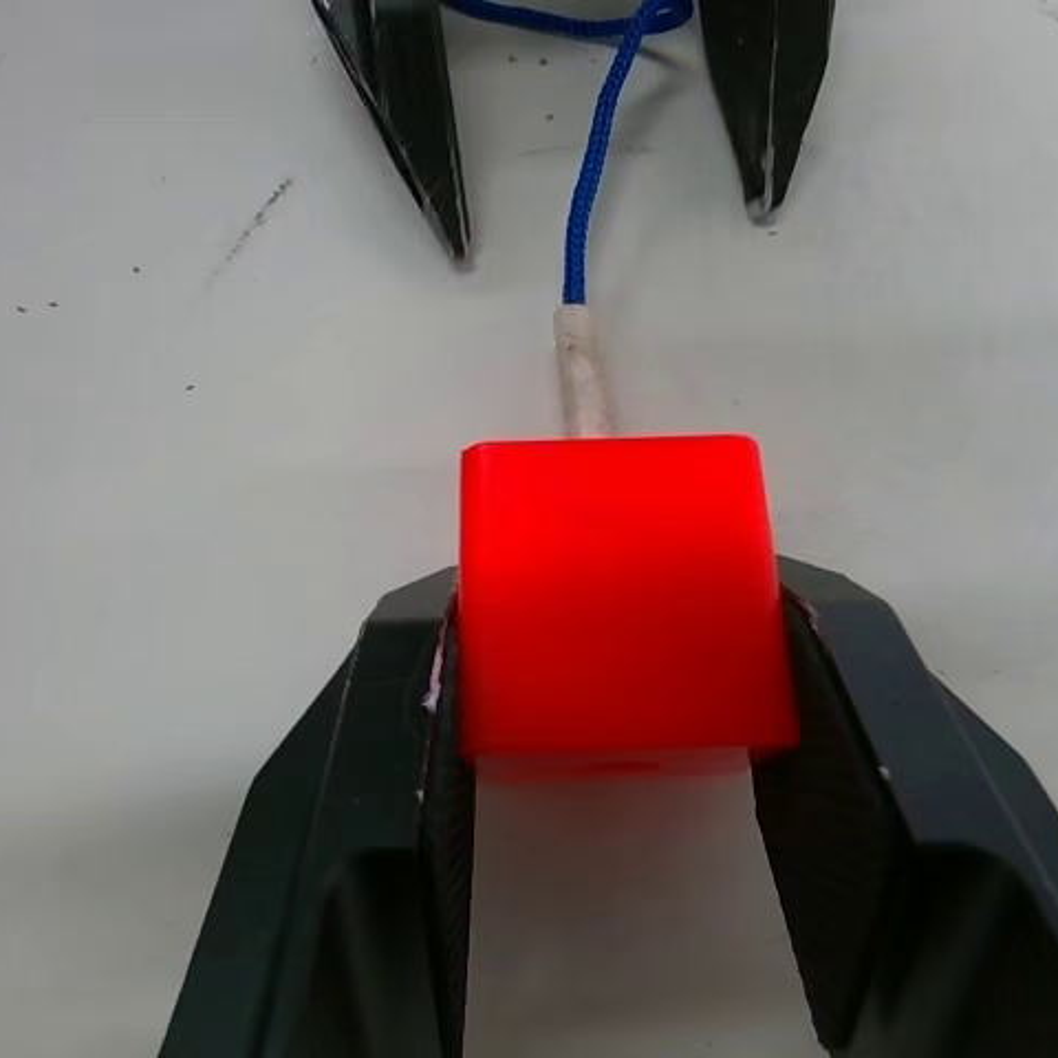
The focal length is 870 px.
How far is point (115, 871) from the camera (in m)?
0.093
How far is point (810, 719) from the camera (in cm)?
7.1
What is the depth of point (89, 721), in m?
0.099
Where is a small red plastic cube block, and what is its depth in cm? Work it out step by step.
Pixel: (622, 649)
Edge pixels: (460, 610), (779, 599)
Span in the image = sqrt((779 - 460)^2 + (610 - 599)^2) = 319 px
Real span: about 2.8 cm
Distance from the camera = focal length * real span / span in the image = 870 * 2.8 / 319 = 7.6 cm
